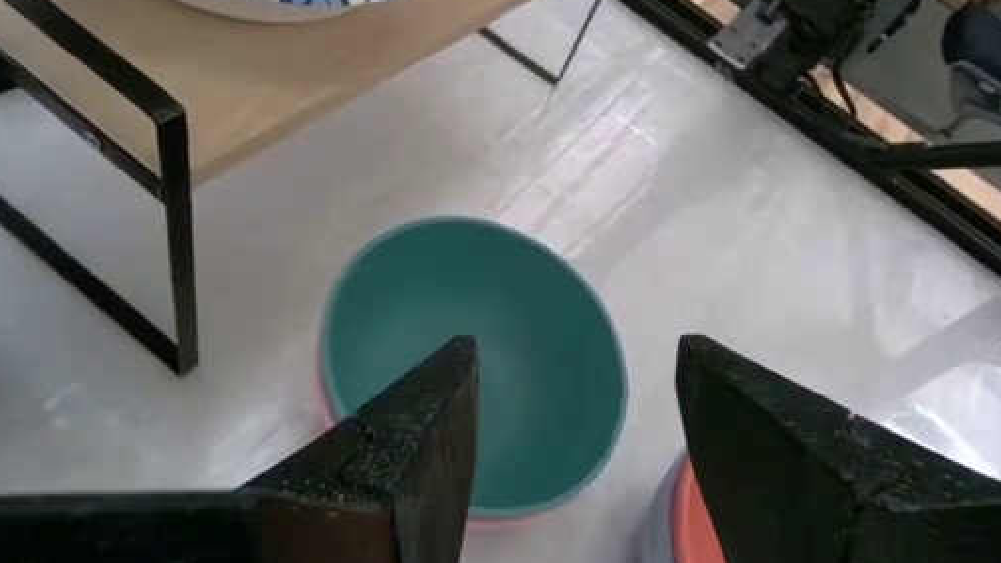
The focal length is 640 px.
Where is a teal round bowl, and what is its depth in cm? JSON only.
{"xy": [450, 276], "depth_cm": 33.9}
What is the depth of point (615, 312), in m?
0.459
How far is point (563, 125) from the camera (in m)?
0.563
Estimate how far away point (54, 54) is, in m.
0.230
